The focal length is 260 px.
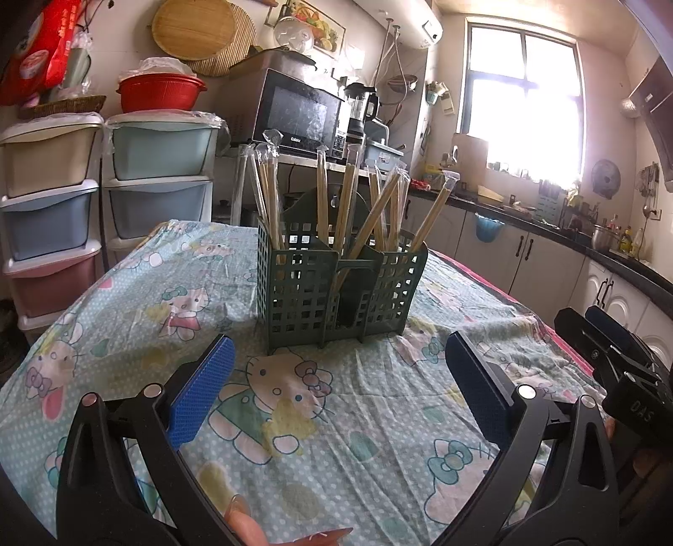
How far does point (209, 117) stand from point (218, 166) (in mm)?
480

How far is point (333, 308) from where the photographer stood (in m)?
0.26

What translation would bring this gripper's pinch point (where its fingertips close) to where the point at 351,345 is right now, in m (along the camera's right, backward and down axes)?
(0.018, -0.144, 0.049)

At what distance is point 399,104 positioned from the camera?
162.4cm

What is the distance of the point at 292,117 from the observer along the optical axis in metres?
0.77

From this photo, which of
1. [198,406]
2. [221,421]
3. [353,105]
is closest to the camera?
[198,406]

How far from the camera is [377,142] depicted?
1366mm

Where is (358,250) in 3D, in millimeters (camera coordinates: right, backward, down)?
(25, -283, -19)

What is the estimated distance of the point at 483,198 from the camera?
156.4cm

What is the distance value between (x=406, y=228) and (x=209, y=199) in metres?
1.26

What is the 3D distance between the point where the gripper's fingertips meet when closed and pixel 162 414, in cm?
9.1

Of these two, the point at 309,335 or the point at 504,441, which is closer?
the point at 504,441

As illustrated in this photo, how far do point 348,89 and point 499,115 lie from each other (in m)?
1.48

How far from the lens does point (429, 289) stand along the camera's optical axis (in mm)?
464

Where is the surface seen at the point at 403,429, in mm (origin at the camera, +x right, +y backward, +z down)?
(54, -175, 130)

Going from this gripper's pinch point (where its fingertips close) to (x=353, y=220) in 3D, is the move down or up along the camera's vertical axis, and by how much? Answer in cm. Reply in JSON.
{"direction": "up", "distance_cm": 9.3}

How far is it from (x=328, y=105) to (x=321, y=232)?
0.86 metres

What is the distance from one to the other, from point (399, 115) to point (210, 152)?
1.59 meters

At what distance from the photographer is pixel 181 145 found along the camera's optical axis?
21.51 inches

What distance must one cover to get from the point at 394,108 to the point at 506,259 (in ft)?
4.38

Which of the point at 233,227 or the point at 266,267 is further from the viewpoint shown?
the point at 233,227

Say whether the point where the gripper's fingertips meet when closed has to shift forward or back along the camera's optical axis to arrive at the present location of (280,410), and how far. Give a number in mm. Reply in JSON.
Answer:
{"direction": "forward", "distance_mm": 46}

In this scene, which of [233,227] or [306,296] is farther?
[233,227]

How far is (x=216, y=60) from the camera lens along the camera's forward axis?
0.71 metres

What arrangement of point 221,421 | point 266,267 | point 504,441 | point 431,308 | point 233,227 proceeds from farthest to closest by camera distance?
1. point 233,227
2. point 431,308
3. point 266,267
4. point 221,421
5. point 504,441

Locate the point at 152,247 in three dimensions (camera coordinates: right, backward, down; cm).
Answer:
(-35.2, -40.9, -4.0)

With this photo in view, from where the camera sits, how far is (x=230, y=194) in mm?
1044
